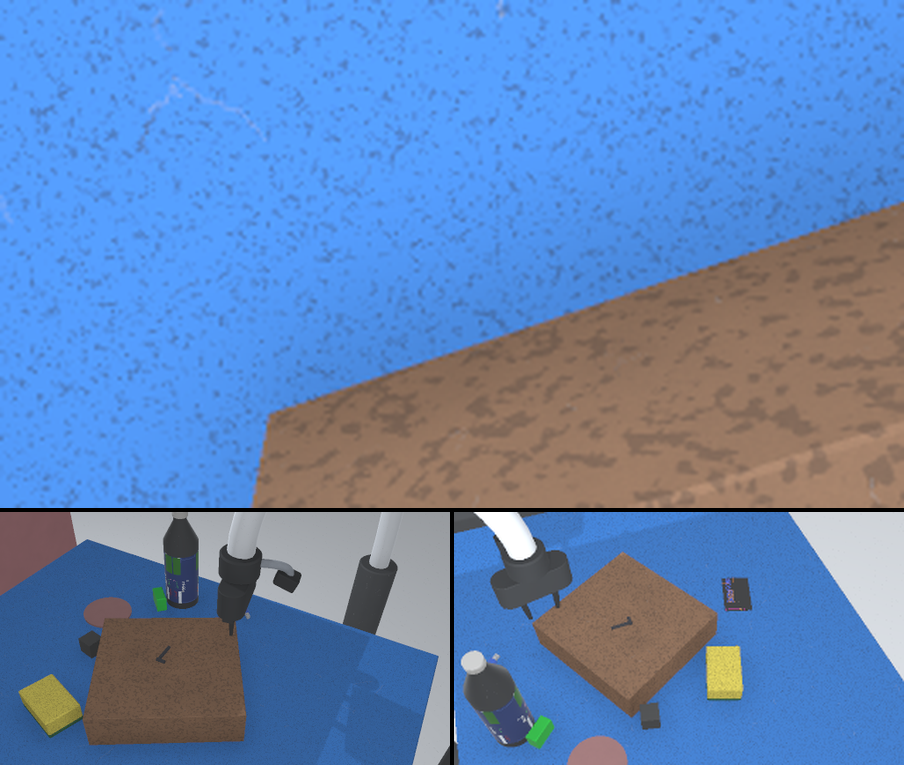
The camera is separated from point (696,25) by 16.8 cm.
The depth of point (784,466) is 12.0 cm.
Point (771,2) sits 16.8 cm from the camera.
The distance separating point (301,93) and point (531,122) is roughly 3.9 cm.
A string stretched from point (339,170) to point (696,25) would measure 6.4 cm.
The camera sees point (339,170) at a depth of 16.9 cm.
The distance separating point (784,466) and point (771,2) is roughly 8.3 cm.
From the viewpoint of this photo, point (602,287) is 18.0 cm away.
